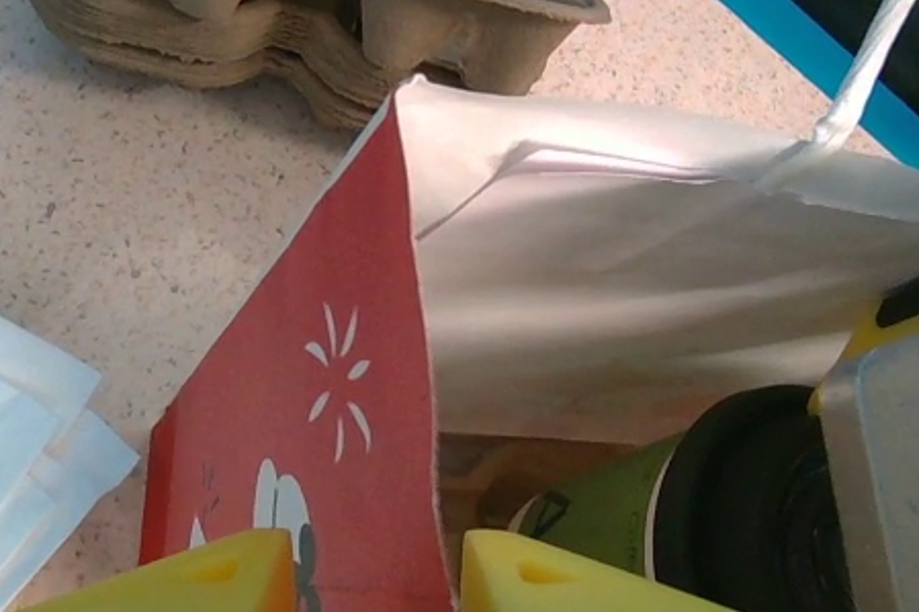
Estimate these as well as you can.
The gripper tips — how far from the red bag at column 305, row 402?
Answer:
1.3 in
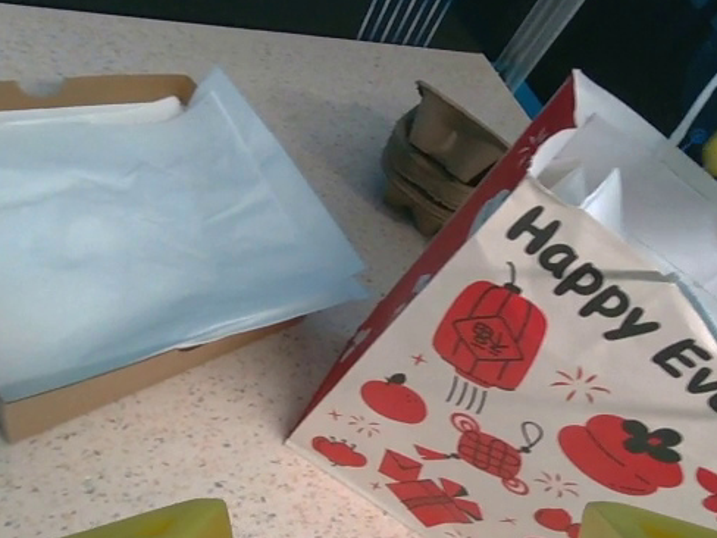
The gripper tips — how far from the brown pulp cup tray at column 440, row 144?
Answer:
16.5 in
